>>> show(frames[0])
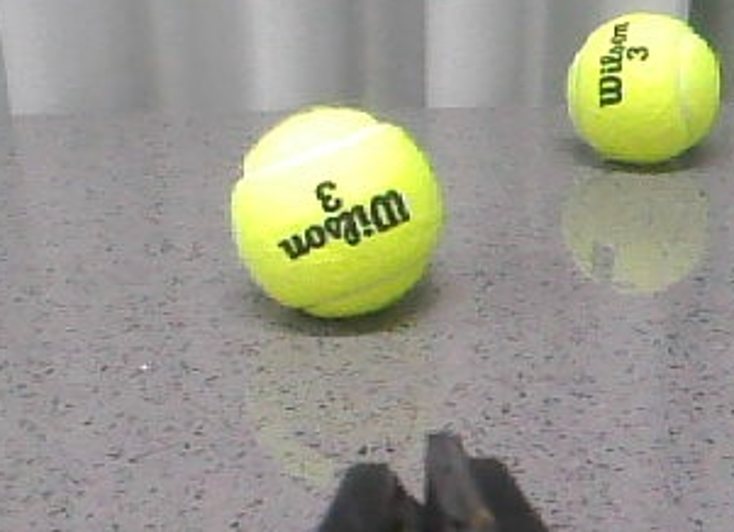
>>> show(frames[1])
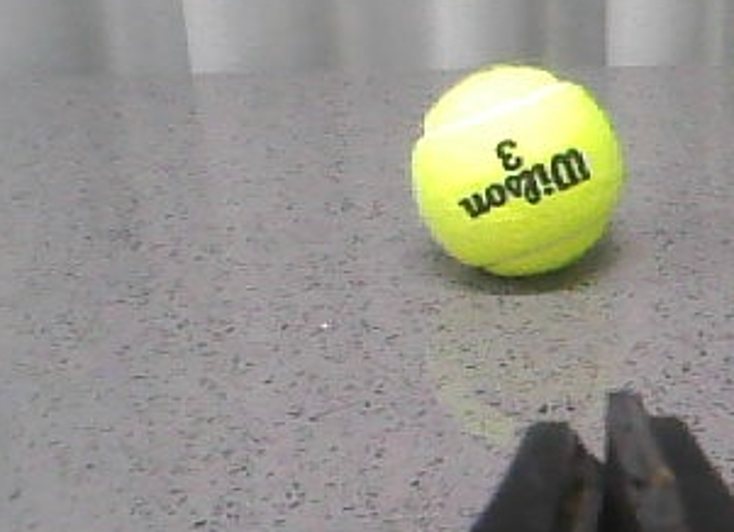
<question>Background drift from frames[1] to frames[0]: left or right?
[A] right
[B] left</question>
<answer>B</answer>
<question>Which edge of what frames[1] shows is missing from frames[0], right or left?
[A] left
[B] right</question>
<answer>A</answer>
